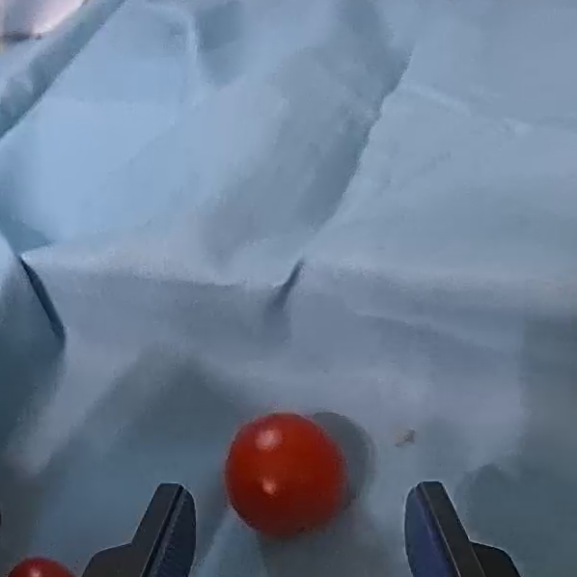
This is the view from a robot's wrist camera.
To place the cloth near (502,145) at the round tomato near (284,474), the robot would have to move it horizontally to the left in the image.
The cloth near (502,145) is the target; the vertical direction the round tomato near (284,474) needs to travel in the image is up.
